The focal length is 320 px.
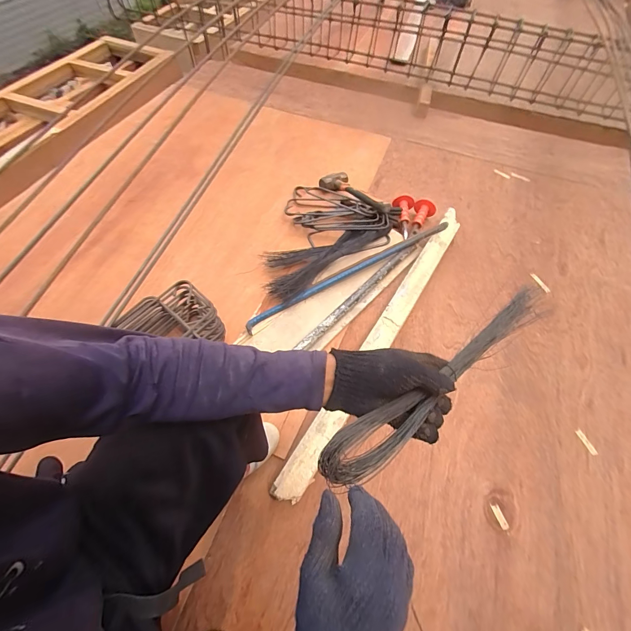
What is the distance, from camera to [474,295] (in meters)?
1.05

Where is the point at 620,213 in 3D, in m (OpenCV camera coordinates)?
(1.203, -0.403, 1.282)

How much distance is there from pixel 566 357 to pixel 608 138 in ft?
4.86

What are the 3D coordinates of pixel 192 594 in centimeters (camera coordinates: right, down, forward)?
(-24.0, 54.3, 63.2)

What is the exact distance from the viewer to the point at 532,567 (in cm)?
66.4

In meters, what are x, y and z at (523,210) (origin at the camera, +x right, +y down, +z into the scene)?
(0.827, -0.418, 1.288)

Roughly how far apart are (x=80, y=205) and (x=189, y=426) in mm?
1277

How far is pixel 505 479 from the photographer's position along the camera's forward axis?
74.9cm

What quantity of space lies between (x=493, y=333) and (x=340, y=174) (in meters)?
0.99

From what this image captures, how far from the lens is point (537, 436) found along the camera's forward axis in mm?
806

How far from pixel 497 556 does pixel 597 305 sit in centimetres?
83.0

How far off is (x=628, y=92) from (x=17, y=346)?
239.0 cm

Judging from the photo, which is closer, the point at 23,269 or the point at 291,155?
the point at 23,269

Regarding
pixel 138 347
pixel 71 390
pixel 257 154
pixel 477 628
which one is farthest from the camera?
pixel 257 154

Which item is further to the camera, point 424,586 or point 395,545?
point 424,586

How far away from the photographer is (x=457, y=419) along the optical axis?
80.0 cm

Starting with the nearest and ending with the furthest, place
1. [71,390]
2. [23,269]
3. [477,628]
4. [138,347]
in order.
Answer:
[71,390] < [138,347] < [477,628] < [23,269]

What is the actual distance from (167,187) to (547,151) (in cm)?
170.2

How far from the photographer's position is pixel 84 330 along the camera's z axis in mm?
319

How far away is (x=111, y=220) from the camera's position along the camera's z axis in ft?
3.89

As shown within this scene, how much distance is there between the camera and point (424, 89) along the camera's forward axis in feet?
5.50

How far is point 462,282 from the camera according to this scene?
1.07 metres

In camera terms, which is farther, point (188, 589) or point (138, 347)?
point (188, 589)
